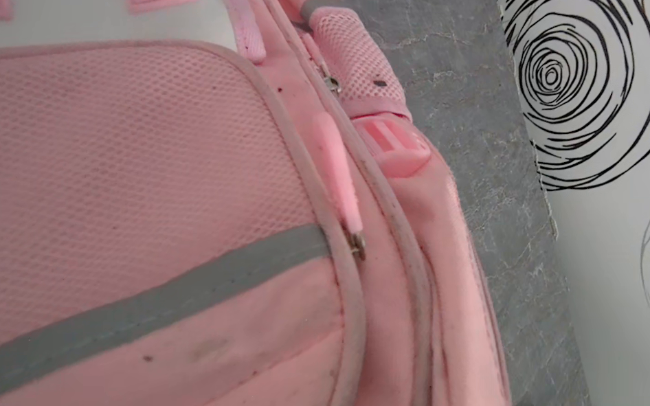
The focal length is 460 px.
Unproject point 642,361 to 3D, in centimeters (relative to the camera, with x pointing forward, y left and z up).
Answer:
(51.4, -40.8, -19.5)

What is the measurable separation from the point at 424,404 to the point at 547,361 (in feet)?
1.542

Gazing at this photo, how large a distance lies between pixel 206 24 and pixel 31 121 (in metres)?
0.076

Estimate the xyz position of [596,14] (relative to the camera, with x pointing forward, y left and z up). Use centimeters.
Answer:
(49.9, -33.1, 21.9)

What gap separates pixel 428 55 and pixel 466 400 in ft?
1.367

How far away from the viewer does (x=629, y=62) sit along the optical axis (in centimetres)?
47.5

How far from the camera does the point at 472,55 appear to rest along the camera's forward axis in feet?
1.630

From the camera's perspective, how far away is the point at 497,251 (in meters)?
0.468

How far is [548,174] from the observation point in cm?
58.8

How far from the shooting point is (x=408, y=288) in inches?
5.11

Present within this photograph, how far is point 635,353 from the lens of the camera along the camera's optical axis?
0.519 metres

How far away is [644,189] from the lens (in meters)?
0.482

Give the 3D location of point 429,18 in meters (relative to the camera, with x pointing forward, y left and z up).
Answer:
(0.468, -0.110, 0.181)

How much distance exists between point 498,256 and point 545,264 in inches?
3.73

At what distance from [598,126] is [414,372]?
21.13 inches

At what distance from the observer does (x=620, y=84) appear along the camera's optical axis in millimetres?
488

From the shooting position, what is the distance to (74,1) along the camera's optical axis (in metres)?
0.214
